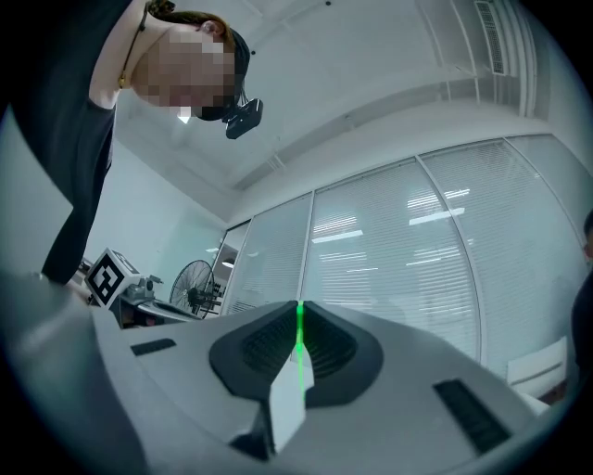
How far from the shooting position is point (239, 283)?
1.394 metres

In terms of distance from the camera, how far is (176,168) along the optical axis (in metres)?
2.005

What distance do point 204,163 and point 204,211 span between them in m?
1.096

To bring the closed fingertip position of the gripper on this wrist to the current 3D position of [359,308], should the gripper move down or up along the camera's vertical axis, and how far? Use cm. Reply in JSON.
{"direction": "down", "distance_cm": 37.0}

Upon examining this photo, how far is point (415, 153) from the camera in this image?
97.4 cm

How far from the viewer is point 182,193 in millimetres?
1993

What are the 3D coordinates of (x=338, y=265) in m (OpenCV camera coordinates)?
(0.281, 0.212, 0.938)

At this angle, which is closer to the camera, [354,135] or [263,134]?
[354,135]

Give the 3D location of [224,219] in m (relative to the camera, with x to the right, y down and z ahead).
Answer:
(-1.418, -0.305, 2.523)

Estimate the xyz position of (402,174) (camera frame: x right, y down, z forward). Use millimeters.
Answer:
(897, -518, 987)

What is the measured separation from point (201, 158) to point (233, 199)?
3.651ft

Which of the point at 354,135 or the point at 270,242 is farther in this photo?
the point at 354,135

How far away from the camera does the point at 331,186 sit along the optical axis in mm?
1419

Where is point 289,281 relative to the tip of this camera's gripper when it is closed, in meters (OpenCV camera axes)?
(-0.060, 0.314, 0.971)

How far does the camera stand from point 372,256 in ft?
2.745

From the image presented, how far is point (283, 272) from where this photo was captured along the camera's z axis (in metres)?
1.159

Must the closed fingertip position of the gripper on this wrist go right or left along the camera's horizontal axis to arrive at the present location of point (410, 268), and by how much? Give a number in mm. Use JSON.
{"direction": "right", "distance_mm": 642}

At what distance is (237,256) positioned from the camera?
1658 millimetres

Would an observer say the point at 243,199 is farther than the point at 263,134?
Yes

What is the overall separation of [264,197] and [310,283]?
5.234 feet

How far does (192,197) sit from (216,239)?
928 millimetres

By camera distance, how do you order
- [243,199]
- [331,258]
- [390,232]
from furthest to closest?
[243,199]
[331,258]
[390,232]

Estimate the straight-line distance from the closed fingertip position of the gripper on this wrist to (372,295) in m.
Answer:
0.805

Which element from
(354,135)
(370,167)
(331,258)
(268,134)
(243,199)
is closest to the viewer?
(331,258)

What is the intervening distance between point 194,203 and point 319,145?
2397mm

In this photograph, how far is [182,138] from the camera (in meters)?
1.904

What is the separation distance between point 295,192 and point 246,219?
885 mm
